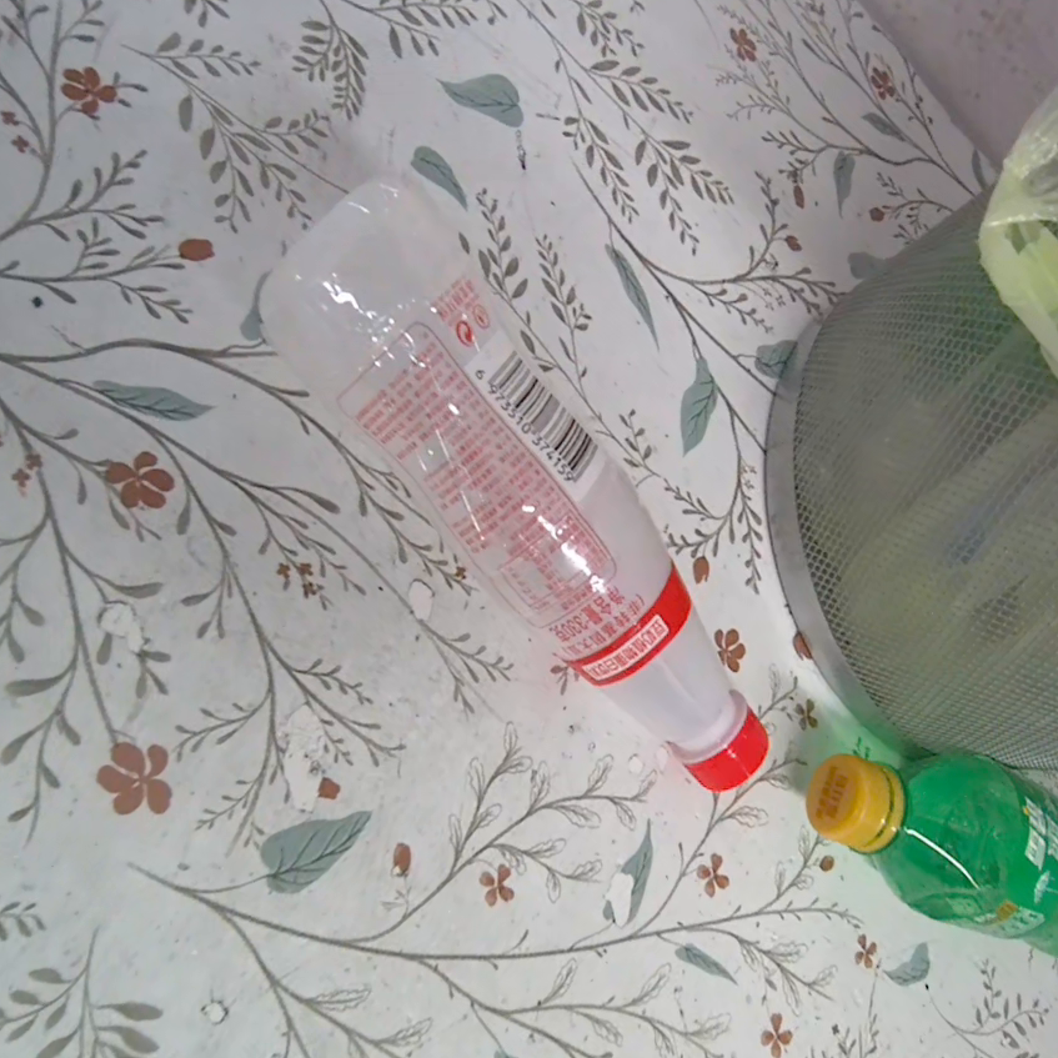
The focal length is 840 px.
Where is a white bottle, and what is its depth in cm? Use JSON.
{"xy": [384, 320], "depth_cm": 20.3}
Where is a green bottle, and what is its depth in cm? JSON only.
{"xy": [1008, 861], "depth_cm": 29.9}
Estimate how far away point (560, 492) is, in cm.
22.6
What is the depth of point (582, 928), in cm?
27.5
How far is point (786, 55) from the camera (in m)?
0.378
